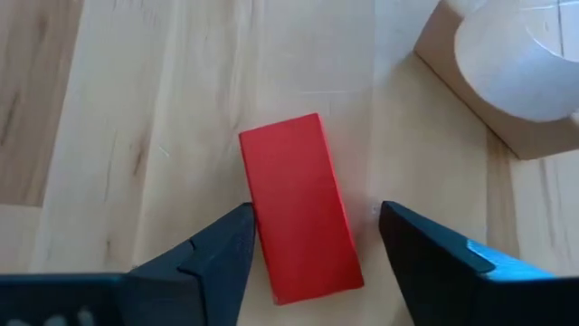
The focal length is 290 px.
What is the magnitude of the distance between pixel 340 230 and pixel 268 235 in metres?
0.024

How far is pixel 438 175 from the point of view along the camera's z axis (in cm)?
11.1

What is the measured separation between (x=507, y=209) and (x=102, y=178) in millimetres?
160

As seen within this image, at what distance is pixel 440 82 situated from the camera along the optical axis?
116 millimetres

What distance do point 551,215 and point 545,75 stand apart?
0.164ft

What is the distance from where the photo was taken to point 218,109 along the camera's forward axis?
0.122 metres

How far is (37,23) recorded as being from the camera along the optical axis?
0.445 ft

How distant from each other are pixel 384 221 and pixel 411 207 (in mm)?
14

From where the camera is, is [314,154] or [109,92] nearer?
[314,154]

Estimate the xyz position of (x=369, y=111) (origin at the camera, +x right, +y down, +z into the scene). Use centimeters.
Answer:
(3.0, -2.1, 11.7)

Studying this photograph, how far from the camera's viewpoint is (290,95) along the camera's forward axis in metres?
0.120

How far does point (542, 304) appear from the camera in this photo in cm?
4.5

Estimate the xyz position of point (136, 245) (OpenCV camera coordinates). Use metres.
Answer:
(-0.064, 0.033, 0.117)

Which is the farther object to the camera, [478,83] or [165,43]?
[165,43]

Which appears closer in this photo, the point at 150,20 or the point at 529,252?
the point at 529,252

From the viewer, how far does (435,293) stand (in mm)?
73

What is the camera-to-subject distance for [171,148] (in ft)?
0.399

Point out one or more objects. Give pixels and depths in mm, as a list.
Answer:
- red bar block (298, 217): 98 mm
